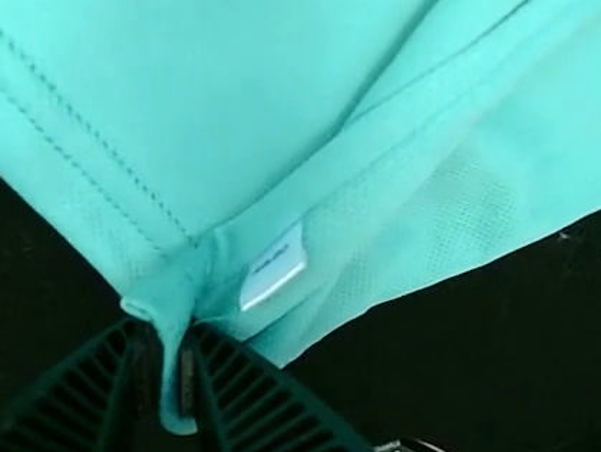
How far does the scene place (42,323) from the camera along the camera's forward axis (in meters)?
0.179

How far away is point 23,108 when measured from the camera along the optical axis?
13.6 cm

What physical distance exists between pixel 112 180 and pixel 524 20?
0.093m

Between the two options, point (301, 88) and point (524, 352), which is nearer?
point (301, 88)

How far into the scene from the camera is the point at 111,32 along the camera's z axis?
132 millimetres

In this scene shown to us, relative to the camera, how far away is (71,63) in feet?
0.437

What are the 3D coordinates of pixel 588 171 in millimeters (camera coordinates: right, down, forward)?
(66, -13, 158)

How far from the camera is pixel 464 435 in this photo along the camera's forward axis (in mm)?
237

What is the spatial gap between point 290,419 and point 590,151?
0.101 meters

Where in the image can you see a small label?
[276,266]

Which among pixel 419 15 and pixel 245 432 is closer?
pixel 245 432

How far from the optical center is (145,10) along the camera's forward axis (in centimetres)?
13.1

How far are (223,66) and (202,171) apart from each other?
2.4 centimetres

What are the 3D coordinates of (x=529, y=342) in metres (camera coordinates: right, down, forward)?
(0.073, 0.037, 0.215)

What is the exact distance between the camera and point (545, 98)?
0.150 meters

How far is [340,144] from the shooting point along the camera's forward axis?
0.468ft

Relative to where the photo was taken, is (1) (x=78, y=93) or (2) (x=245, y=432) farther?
(1) (x=78, y=93)

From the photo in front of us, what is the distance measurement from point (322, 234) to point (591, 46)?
70mm
